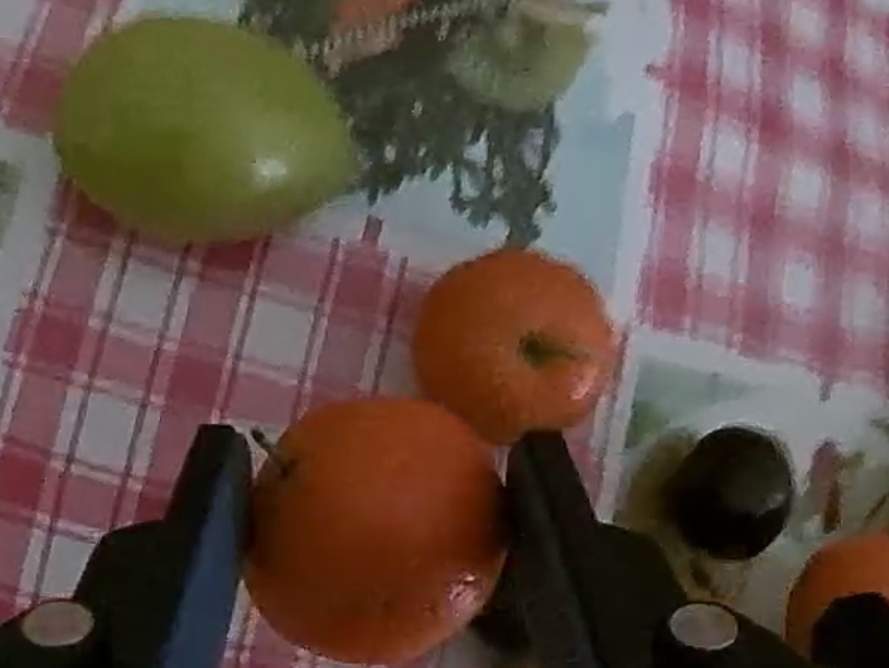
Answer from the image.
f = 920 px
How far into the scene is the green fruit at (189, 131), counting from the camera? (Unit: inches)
5.7 in.
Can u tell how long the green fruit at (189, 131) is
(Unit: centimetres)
5.3 cm.
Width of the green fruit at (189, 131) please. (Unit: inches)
1.5 in.
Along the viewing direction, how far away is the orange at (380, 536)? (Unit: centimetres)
11.4 cm.
